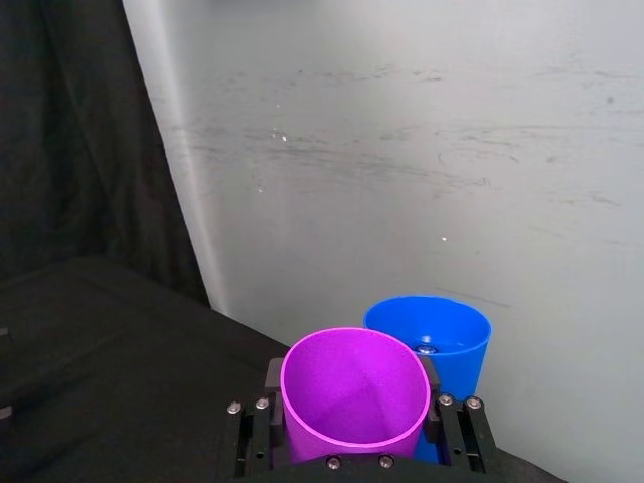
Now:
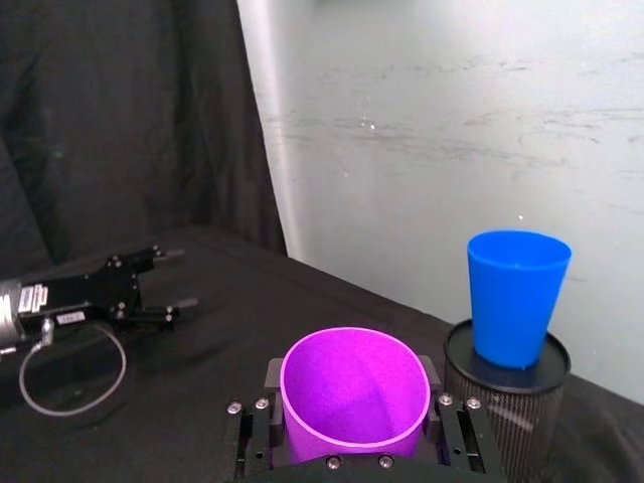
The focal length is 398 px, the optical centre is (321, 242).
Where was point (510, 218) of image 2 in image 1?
[433, 242]
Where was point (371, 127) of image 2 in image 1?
[283, 139]
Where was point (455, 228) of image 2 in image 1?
[377, 250]
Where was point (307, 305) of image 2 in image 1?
[199, 367]
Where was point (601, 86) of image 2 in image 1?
[518, 101]
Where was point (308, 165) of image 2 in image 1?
[219, 179]
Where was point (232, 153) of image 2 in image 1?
[128, 168]
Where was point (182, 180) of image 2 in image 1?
[63, 203]
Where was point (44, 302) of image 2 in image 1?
out of view
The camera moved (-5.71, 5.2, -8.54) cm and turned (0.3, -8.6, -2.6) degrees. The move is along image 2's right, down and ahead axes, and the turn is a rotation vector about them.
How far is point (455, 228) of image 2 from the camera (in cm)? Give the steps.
Same point in image 1: (377, 250)
Lens distortion: small
With the camera's turn undone = (377, 250) rotated by (-0.3, 8.6, 2.6) degrees = (439, 256)
Parallax in y = 256 − 228 = 28 px
Pixels from centre = 256 − 242 = 14 px
Depth = (focal length × move down − pixels from centre × move ahead) / parallax = (398 × 5.2 − 14 × (-8.54)) / 28 = (2069.6 − (-119.56)) / 28 = 2189.16 / 28 = 78.2 cm
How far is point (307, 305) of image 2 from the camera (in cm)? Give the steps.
Same point in image 1: (199, 367)
Lens distortion: small
With the camera's turn undone = (199, 367) rotated by (-0.3, 8.6, 2.6) degrees = (256, 361)
Parallax in y = 361 − 305 = 56 px
Pixels from centre = 361 − 242 = 119 px
Depth = (focal length × move down − pixels from centre × move ahead) / parallax = (398 × 5.2 − 119 × (-8.54)) / 56 = (2069.6 − (-1016.26)) / 56 = 3085.86 / 56 = 55.1 cm
